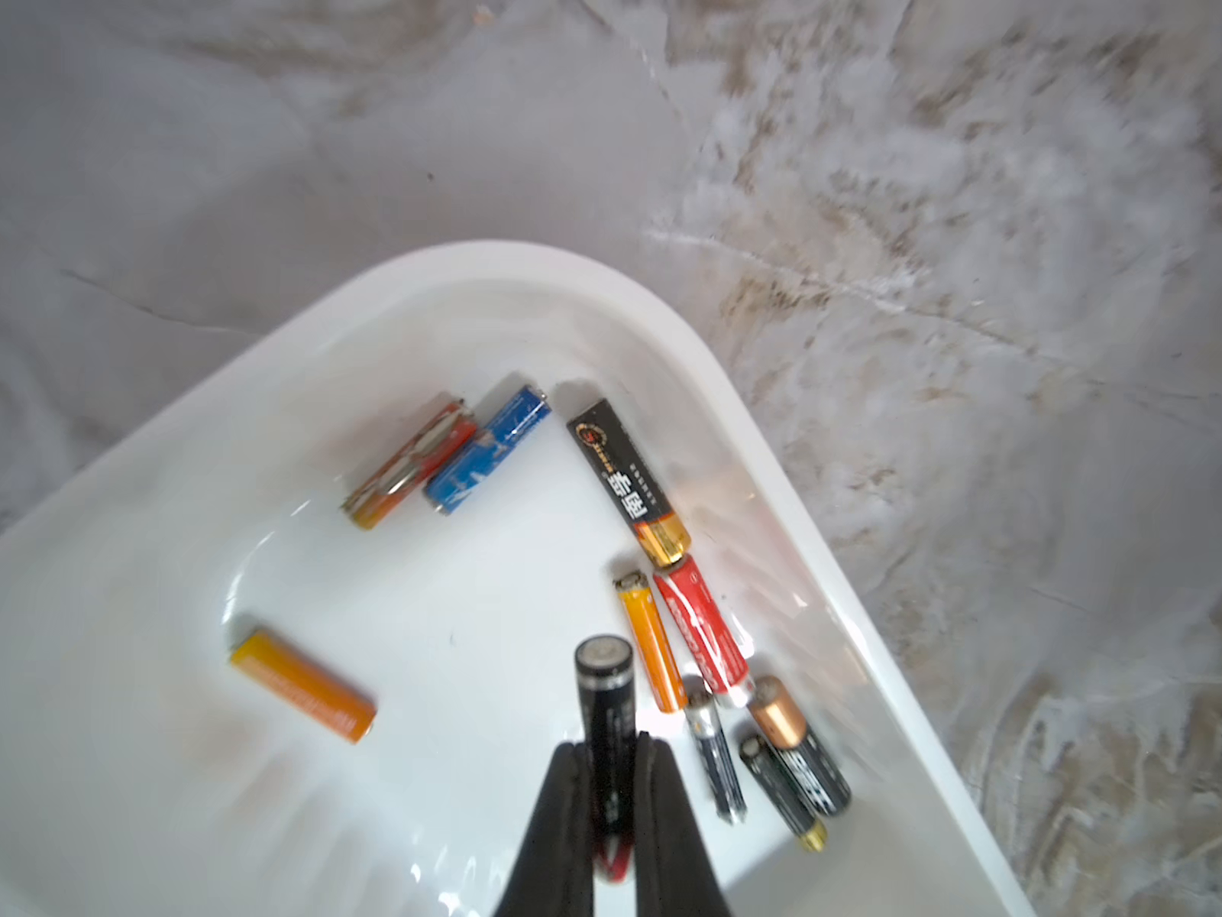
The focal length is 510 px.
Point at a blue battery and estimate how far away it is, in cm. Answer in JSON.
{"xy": [523, 412], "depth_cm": 14.7}
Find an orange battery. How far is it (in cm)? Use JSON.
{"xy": [263, 657], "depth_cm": 14.9}
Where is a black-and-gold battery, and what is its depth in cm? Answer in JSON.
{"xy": [777, 714], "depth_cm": 16.6}
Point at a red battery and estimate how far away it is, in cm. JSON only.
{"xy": [680, 581], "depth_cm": 15.6}
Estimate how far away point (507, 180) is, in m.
0.14
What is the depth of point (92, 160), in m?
0.13
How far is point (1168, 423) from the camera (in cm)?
18.3
